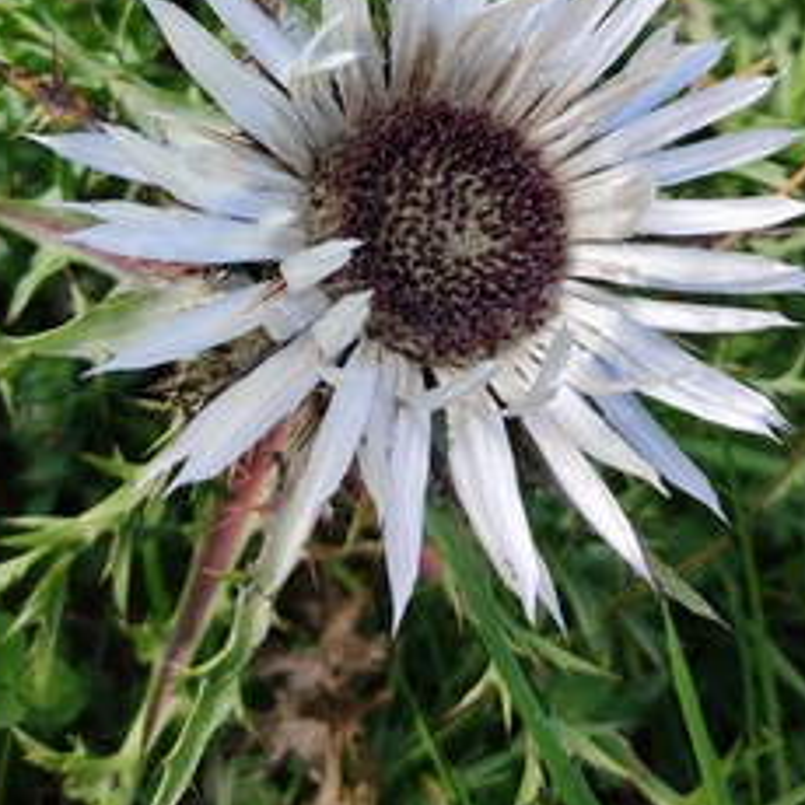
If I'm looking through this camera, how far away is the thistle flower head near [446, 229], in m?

0.298 metres.

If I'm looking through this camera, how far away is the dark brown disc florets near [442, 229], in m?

0.298 metres.

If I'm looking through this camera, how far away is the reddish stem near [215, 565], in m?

0.298 metres.

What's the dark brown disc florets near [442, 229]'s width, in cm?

3.2 centimetres.

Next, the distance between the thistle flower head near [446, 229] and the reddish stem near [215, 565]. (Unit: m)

0.049 metres.

